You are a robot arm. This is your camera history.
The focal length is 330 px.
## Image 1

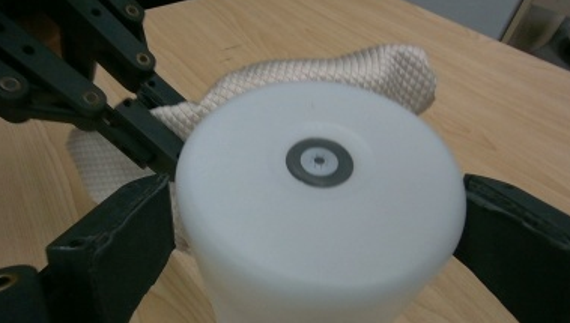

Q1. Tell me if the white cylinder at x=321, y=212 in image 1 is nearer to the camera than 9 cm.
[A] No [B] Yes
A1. B

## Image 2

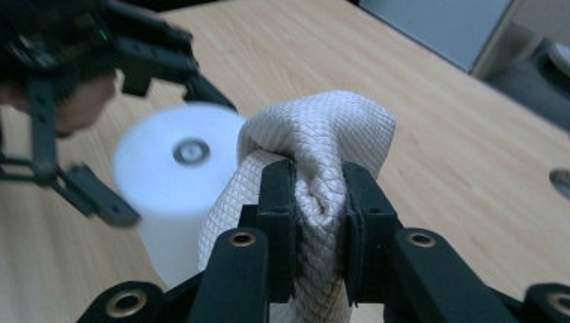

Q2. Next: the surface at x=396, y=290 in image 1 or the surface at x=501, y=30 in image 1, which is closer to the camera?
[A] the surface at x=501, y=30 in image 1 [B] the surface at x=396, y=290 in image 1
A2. B

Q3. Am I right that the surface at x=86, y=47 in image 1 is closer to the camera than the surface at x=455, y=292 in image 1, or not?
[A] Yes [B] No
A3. A

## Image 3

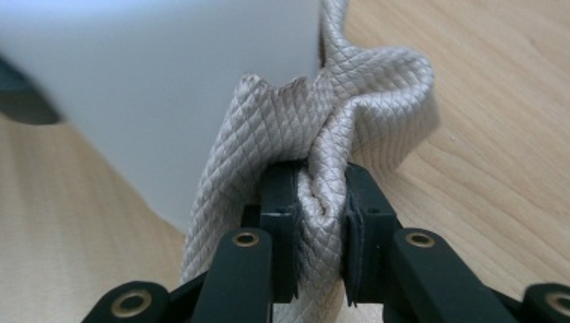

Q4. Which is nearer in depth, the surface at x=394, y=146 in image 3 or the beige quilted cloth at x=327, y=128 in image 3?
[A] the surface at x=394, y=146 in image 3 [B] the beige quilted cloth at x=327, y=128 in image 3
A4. B

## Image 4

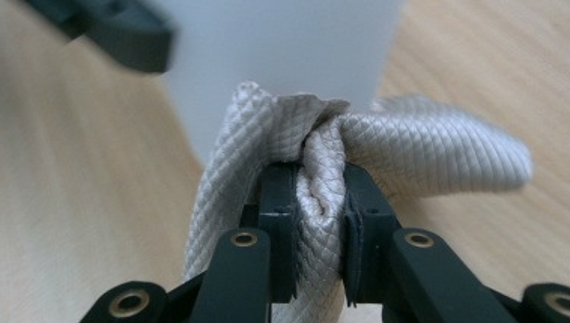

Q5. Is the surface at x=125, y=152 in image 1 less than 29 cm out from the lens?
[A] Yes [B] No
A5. A

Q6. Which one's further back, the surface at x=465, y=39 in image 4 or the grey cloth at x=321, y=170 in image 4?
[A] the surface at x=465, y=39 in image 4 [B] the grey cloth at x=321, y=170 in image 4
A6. A

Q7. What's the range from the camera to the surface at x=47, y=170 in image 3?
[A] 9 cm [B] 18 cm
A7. B

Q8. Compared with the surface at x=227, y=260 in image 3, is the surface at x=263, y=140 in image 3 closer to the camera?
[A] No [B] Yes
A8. A

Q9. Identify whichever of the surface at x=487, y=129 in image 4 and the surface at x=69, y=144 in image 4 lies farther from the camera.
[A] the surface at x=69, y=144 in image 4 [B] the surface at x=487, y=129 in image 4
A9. A

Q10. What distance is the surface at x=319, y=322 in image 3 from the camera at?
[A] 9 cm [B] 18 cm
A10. A

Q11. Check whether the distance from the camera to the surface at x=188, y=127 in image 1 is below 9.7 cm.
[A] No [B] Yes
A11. A

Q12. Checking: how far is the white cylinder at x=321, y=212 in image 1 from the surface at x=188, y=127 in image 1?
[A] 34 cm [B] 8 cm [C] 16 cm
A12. B

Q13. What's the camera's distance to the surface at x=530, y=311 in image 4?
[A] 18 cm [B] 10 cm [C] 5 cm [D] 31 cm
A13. C

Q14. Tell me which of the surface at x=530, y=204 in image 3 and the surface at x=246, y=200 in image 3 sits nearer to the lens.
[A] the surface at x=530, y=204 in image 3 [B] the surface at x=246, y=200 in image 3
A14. B

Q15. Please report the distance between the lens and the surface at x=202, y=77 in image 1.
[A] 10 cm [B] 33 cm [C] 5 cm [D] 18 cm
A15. B

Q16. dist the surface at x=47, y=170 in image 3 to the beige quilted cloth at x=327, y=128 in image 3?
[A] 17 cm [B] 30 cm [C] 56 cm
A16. A

